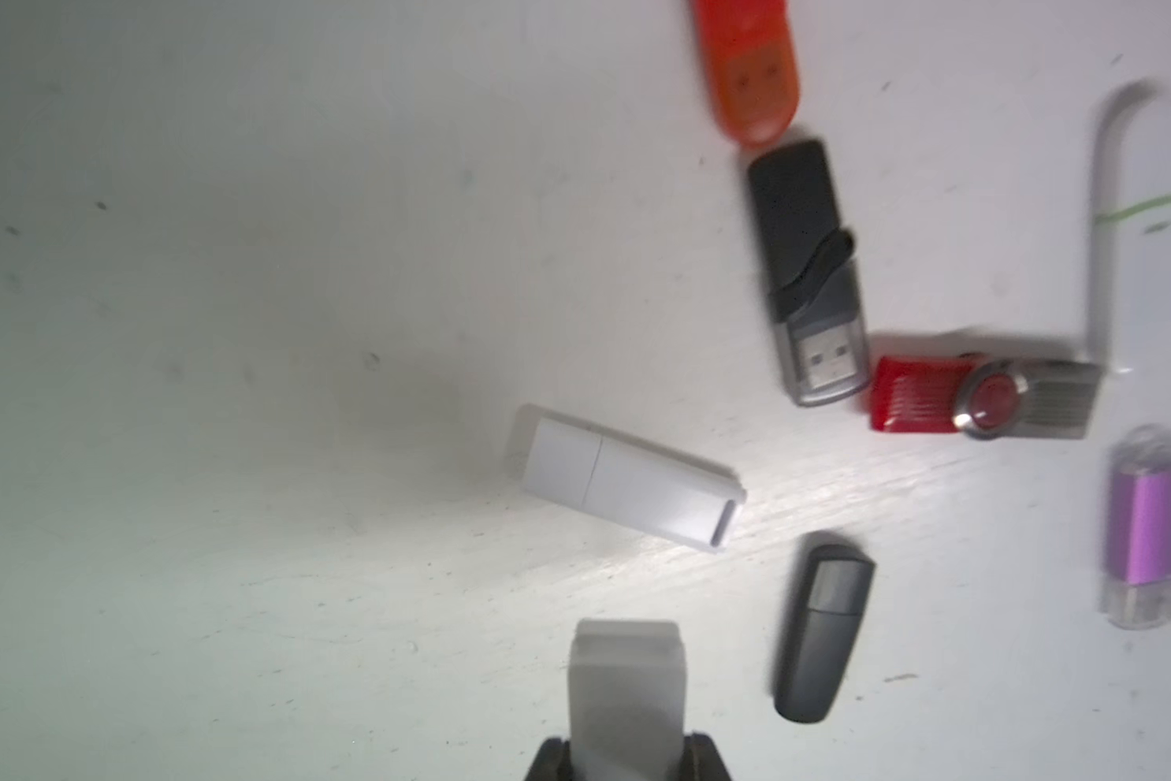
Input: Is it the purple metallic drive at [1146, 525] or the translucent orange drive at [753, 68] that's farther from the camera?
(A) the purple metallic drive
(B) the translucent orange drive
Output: A
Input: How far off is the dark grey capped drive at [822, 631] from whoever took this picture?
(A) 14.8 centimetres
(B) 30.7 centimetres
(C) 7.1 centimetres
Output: A
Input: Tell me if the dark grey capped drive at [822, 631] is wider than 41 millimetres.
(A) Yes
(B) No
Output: B
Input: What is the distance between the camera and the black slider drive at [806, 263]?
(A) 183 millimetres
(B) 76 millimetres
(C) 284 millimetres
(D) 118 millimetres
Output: D
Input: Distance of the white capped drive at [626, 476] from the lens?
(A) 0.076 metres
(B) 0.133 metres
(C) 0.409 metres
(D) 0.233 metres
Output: B
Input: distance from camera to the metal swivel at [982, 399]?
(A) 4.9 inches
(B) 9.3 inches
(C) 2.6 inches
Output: A
